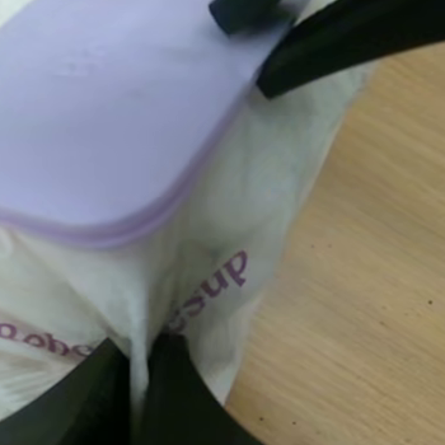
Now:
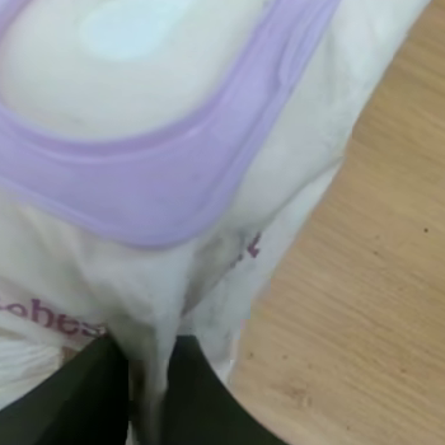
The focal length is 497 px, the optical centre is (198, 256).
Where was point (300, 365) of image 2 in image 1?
[309, 431]
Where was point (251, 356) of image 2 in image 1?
[261, 421]
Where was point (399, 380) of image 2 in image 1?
out of view
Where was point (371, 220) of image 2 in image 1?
[379, 291]
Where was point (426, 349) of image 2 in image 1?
[429, 419]
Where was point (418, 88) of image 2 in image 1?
[424, 164]
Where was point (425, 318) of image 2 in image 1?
[428, 389]
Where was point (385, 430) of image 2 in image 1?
out of view
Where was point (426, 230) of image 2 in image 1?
[430, 302]
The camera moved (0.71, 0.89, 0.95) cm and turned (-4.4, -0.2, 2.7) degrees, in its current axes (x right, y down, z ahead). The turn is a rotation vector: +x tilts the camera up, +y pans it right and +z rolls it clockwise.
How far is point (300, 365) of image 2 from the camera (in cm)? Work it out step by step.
Match in image 1: (309, 431)
Lens distortion: small
With the camera's turn undone = (309, 431) rotated by (4.4, 0.2, -2.7) degrees = (315, 384)
Shift in y = 384 − 365 = 19 px
Pixels from centre = 384 − 256 = 128 px
Depth = (focal length × move down − pixels from centre × move ahead) / shift = (497 × 0.89 − 128 × 0.95) / 19 = (442.33 − 121.6) / 19 = 320.73 / 19 = 16.9 cm
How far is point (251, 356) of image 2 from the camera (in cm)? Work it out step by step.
Match in image 1: (261, 421)
Lens distortion: small
With the camera's turn undone = (261, 421) rotated by (4.4, 0.2, -2.7) degrees = (268, 377)
Shift in y = 377 − 356 = 21 px
Pixels from centre = 377 − 256 = 121 px
Depth = (focal length × move down − pixels from centre × move ahead) / shift = (497 × 0.89 − 121 × 0.95) / 21 = (442.33 − 114.95) / 21 = 327.38 / 21 = 15.6 cm
